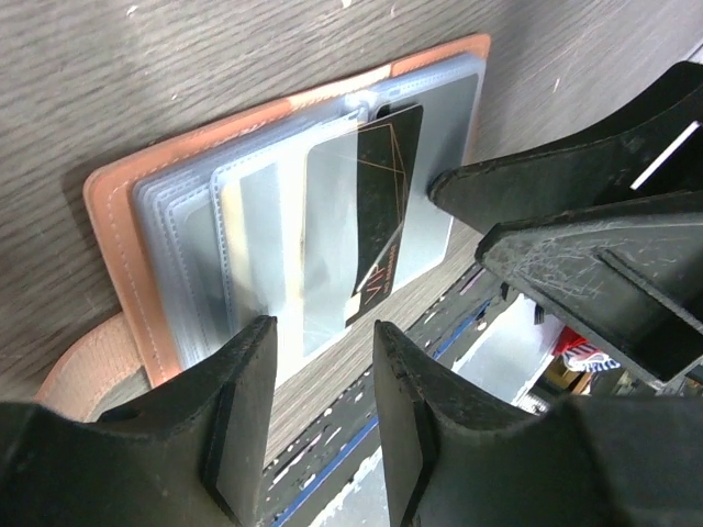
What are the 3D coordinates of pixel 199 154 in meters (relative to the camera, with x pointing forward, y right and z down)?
(0.111, -0.036, -0.026)

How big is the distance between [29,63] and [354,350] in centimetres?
18.6

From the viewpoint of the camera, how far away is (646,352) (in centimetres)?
16.6

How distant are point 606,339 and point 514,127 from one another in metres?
0.133

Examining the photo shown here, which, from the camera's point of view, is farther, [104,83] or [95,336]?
[95,336]

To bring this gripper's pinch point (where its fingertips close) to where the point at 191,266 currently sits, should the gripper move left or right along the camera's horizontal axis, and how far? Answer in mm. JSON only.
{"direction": "left", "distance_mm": 30}

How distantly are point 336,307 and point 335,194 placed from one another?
1.95 inches

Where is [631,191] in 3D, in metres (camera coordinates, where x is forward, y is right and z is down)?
(0.203, 0.117, -0.030)

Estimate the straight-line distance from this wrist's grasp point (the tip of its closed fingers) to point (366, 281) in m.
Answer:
0.040

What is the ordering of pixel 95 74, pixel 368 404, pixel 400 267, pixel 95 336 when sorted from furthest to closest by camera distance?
pixel 368 404, pixel 400 267, pixel 95 336, pixel 95 74

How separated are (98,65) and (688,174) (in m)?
0.210

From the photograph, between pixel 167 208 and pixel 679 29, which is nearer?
pixel 167 208

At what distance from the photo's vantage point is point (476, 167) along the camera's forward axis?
187 mm

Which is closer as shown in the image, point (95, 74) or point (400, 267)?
point (95, 74)

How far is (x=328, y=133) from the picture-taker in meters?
0.133

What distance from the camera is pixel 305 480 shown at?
27.3 centimetres

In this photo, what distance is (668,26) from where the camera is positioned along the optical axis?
38.5cm

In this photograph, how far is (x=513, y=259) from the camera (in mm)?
146

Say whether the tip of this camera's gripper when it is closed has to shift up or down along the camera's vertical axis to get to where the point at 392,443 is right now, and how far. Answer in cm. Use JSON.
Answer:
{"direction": "down", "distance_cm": 1.9}

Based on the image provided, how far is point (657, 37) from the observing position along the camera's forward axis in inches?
14.96

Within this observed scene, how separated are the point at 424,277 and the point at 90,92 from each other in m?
0.198

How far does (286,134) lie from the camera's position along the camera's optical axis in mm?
123

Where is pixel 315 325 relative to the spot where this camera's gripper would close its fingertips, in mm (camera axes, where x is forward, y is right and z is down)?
(24, -3, 4)

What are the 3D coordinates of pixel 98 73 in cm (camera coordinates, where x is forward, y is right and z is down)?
(9.0, -4.9, -3.7)

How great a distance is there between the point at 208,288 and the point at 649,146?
0.180 metres

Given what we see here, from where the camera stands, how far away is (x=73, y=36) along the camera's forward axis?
0.084m

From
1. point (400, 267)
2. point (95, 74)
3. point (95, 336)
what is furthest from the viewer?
point (400, 267)
